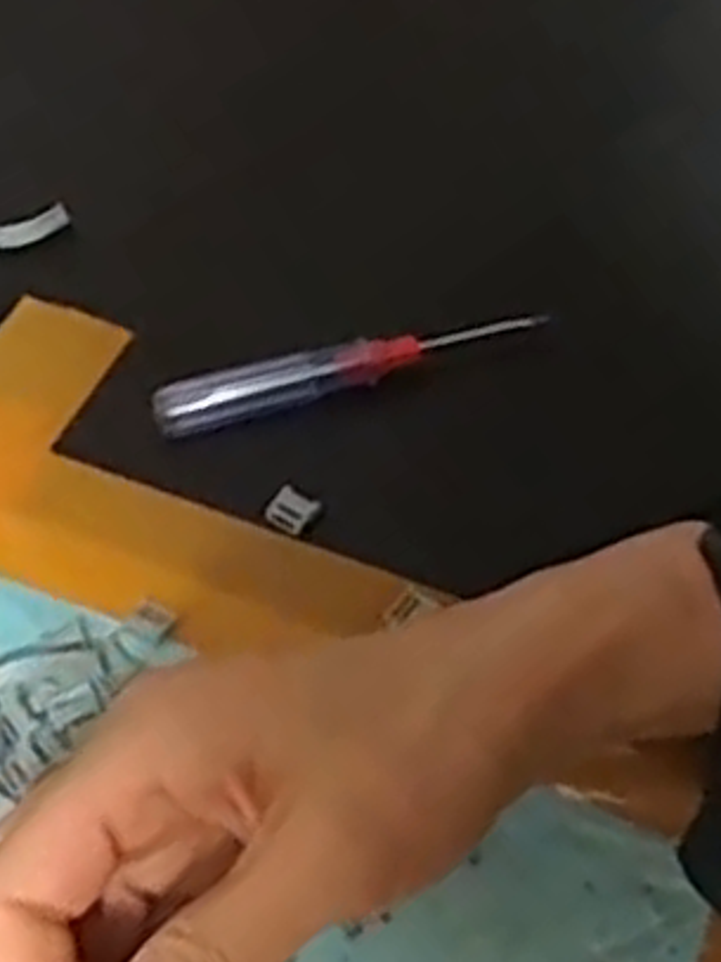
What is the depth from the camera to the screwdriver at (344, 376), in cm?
45.1
